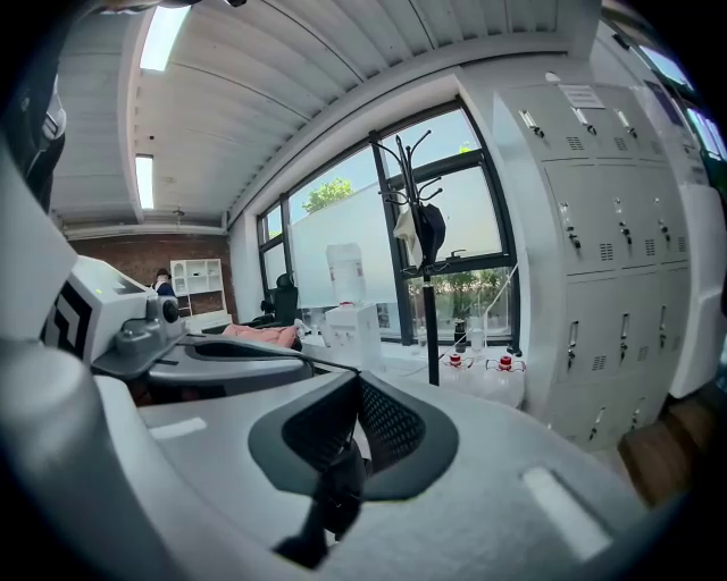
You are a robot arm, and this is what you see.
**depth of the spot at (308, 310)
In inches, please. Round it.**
90 inches

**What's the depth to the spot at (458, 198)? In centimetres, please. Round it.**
116 centimetres

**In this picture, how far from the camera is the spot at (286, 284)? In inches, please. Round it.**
65 inches

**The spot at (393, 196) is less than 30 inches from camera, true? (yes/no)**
No

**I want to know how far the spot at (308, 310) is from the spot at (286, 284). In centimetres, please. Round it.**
74 centimetres

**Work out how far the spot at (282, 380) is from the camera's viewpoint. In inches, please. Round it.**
4 inches

